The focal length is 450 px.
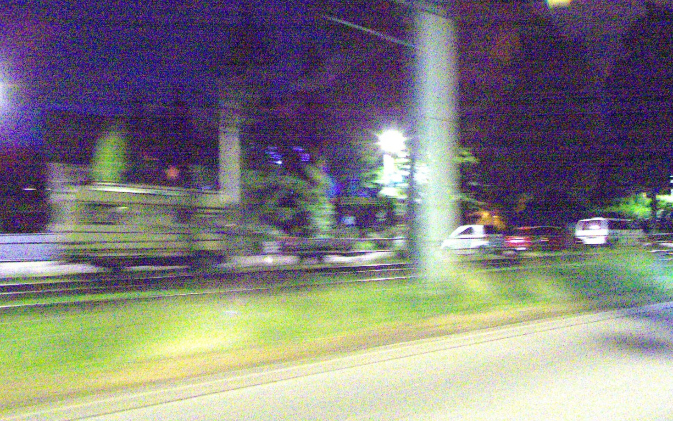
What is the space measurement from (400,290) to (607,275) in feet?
16.2

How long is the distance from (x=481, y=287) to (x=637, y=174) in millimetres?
27665

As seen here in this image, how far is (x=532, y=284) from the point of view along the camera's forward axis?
7378mm

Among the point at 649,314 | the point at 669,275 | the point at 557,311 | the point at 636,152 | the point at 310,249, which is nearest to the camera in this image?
the point at 557,311

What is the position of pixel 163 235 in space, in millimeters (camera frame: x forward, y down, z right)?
(13449, 734, -5277)

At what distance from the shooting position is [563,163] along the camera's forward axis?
34.6 m

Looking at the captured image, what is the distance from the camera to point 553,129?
32.9 meters

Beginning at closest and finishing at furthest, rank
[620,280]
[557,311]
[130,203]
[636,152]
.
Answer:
[557,311], [620,280], [130,203], [636,152]

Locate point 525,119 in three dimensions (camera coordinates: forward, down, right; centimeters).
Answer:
(3416, -643, 1391)

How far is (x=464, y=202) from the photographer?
29042mm

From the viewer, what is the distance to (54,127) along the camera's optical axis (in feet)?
89.6

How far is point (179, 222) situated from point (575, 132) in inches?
1341

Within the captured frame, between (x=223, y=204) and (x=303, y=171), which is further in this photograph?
(x=303, y=171)

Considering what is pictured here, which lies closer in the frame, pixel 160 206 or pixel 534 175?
pixel 160 206

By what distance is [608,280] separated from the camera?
8698 millimetres

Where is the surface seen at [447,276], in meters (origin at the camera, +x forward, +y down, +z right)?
(6.71, 0.93, 1.62)

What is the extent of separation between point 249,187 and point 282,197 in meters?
6.24

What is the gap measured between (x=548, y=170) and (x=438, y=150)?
105 ft

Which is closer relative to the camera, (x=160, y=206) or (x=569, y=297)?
(x=569, y=297)

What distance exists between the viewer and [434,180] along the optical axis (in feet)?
22.3

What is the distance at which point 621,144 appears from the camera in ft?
94.7

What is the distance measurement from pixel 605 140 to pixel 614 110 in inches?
97.6

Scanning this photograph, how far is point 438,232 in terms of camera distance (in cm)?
682
